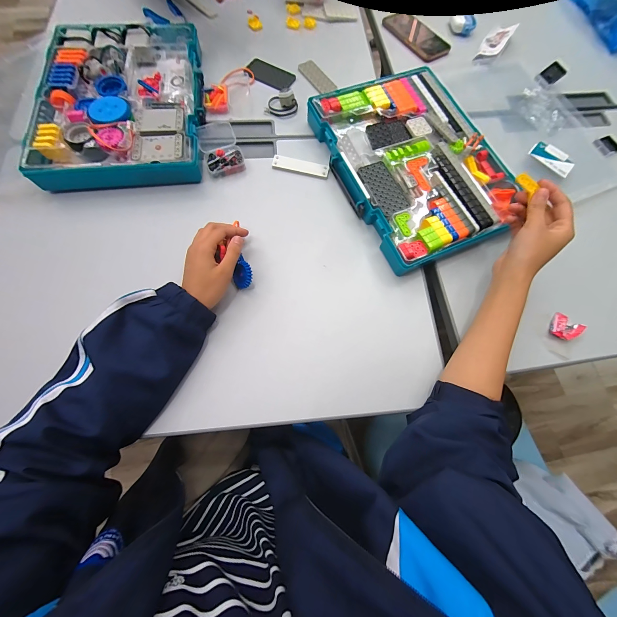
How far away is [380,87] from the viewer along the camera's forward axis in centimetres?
48.3

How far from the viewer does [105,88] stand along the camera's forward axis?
1.491ft

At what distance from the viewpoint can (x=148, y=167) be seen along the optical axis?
0.420 m

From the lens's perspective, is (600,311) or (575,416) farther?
(575,416)

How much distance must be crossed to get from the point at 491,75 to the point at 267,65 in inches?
18.38

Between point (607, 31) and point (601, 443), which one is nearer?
point (607, 31)

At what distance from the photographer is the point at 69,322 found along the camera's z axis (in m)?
0.478

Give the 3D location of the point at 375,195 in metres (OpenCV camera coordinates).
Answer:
(0.109, -0.183, 0.430)

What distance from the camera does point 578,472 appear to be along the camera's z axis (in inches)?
36.03

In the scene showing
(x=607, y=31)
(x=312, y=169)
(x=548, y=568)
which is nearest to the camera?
(x=548, y=568)

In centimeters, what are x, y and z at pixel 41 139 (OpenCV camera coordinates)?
(-41.6, -26.3, 41.3)

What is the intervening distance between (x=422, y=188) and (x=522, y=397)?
40.29 inches

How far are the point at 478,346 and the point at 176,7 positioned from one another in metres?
0.889

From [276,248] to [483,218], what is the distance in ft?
1.093

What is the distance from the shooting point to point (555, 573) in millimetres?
193

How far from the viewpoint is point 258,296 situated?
0.412 metres

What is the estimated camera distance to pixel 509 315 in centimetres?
34.5

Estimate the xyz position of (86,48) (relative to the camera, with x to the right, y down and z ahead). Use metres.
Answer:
(-0.402, -0.471, 0.480)

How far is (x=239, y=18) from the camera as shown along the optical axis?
585 mm

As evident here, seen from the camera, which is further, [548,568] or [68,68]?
[68,68]

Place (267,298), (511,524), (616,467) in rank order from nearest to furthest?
(511,524)
(267,298)
(616,467)

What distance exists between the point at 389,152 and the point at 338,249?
18.8cm

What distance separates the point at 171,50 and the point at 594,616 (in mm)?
912
